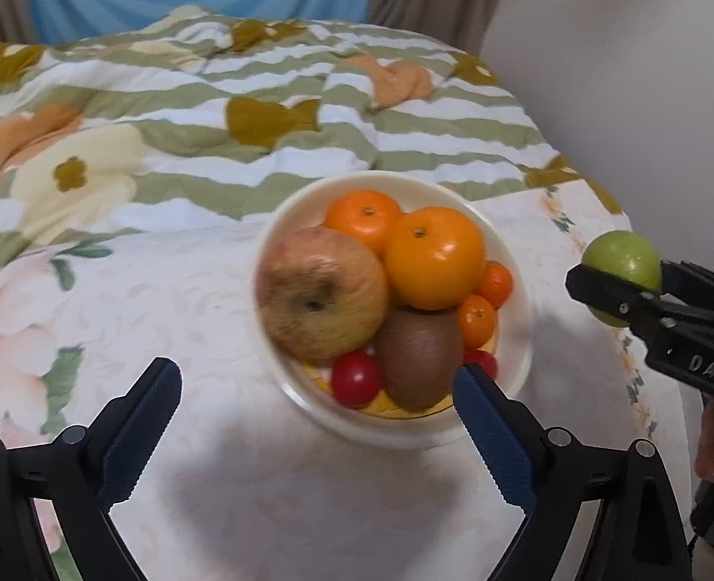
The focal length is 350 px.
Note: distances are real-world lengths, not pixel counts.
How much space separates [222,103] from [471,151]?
49.3 centimetres

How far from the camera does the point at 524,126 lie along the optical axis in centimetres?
73.2

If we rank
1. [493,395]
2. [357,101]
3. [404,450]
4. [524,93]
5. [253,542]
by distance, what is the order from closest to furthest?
[493,395] < [253,542] < [404,450] < [357,101] < [524,93]

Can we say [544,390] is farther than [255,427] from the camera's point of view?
Yes

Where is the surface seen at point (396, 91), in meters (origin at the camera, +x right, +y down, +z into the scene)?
(0.100, -0.442, 0.692)

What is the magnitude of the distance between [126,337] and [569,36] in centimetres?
118.5

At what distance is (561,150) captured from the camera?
861 mm

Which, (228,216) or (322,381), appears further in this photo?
(228,216)

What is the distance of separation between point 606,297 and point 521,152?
27.21 inches

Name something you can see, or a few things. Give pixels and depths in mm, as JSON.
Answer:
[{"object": "small red tomato", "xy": [356, 378], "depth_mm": 187}, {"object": "blotchy red-yellow apple", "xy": [321, 293], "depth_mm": 166}, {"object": "fuzzy brown kiwi", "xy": [417, 358], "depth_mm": 187}, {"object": "pale floral-cloth tabletop", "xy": [230, 514], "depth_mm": 163}]

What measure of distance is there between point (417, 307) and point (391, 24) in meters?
1.291

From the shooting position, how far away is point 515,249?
0.984 ft

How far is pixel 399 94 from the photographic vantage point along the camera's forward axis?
69.7cm

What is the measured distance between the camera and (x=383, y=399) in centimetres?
20.9

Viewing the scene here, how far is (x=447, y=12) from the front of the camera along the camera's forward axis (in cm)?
99.5

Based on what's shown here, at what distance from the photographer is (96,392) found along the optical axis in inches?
6.80

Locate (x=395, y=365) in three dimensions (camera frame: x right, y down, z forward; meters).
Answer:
(0.022, 0.041, 0.190)

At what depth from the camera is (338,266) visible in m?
0.164
